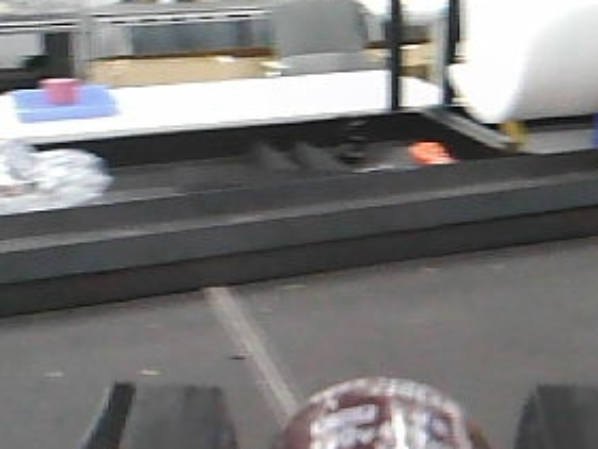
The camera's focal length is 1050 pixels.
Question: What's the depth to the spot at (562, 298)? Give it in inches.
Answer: 45.3 inches or so.

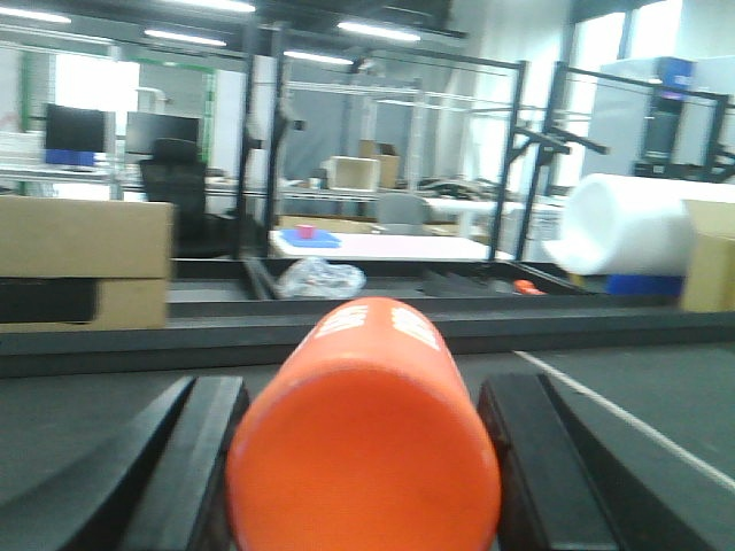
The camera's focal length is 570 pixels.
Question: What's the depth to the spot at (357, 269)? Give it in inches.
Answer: 79.3 inches or so.

